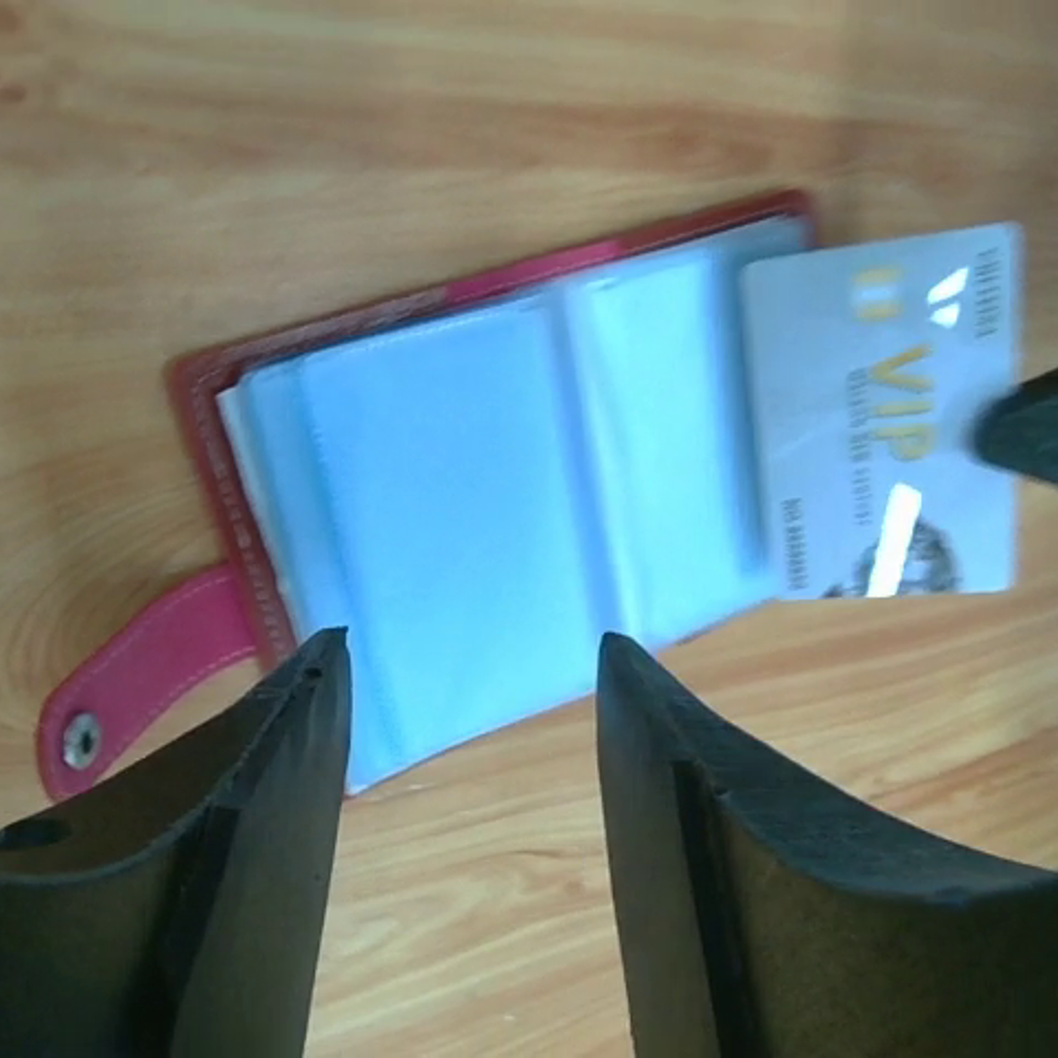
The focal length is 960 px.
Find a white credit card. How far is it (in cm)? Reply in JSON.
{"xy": [880, 320], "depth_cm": 20.2}
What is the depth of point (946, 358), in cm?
20.1
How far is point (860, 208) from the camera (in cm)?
24.6
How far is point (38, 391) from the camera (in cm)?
17.1
